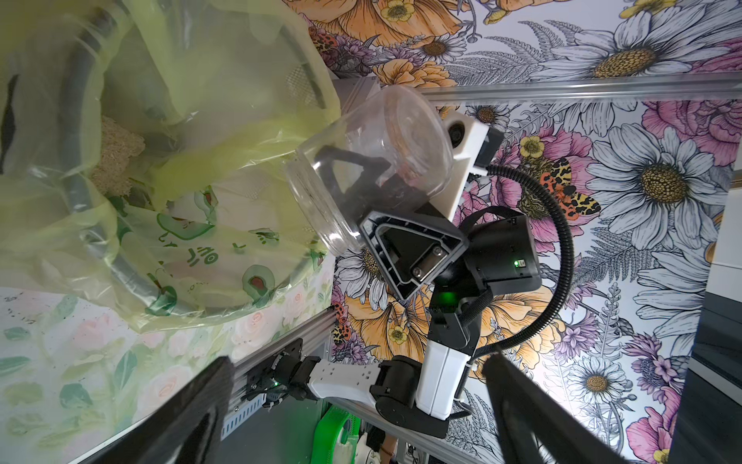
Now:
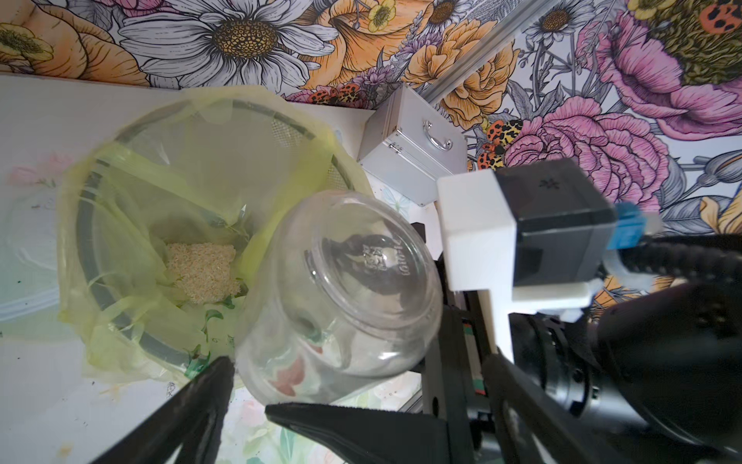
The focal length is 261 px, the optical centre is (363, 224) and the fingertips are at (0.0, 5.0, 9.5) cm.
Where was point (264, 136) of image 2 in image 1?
[279, 72]
